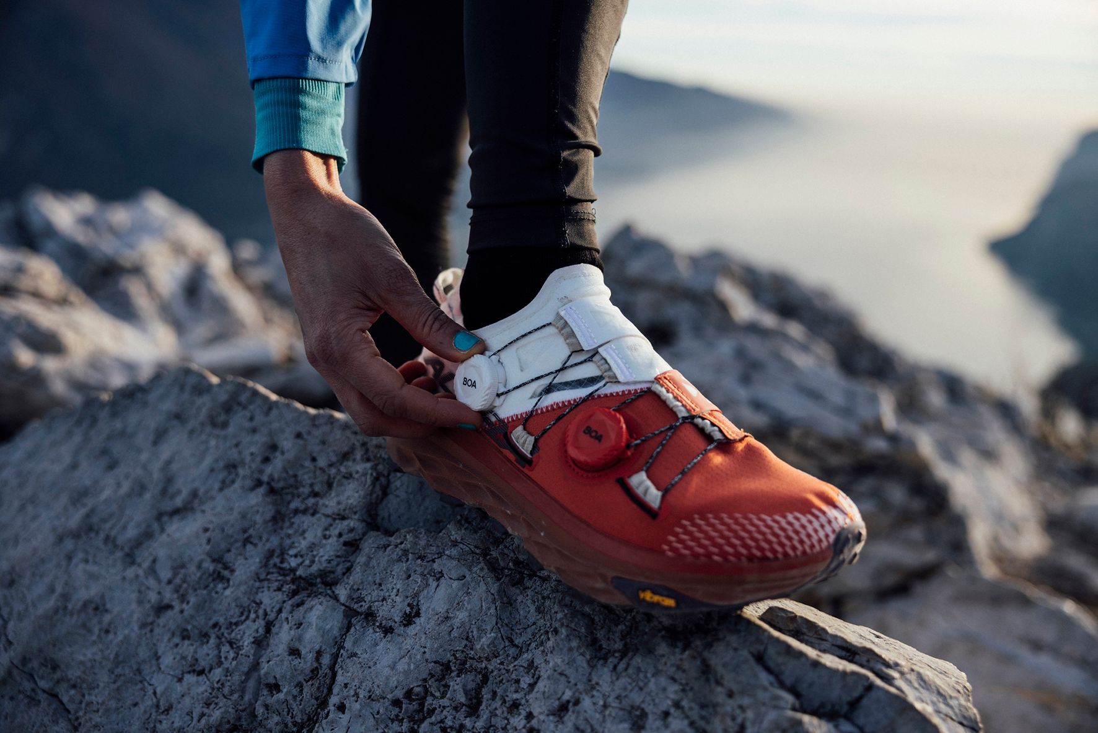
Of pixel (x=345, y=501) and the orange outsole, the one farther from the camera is pixel (x=345, y=501).
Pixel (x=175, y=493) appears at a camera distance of 23 in.
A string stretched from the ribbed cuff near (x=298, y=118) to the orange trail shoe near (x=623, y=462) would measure 10 in.
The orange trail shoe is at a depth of 16 in.
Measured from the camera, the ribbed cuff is 17 in away.
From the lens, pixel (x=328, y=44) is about 18 in away.
